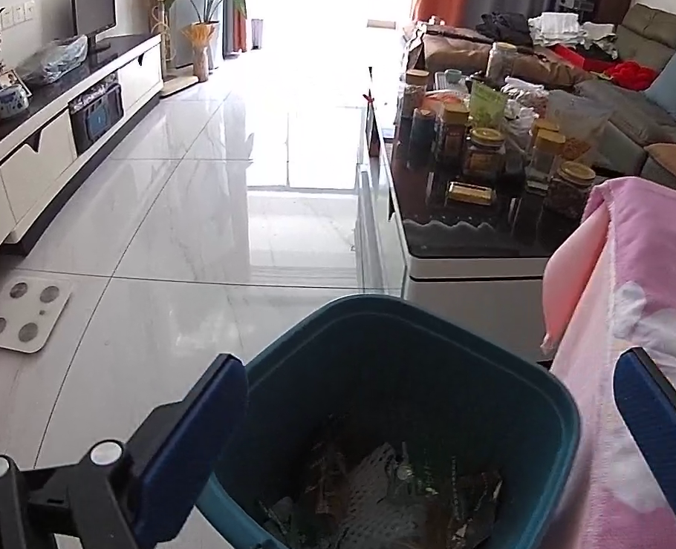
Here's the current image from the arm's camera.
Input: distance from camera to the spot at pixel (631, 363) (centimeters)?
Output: The depth is 9.1 cm.
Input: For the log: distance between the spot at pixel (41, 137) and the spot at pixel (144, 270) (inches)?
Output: roughly 27.3 in
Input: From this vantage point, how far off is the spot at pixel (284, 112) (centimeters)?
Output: 248.1 cm from the camera.
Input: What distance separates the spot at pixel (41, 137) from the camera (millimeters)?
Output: Approximately 1408 mm.
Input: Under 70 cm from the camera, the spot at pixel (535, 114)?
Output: no
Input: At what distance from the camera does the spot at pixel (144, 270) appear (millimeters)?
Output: The spot at pixel (144, 270) sits about 1401 mm away.
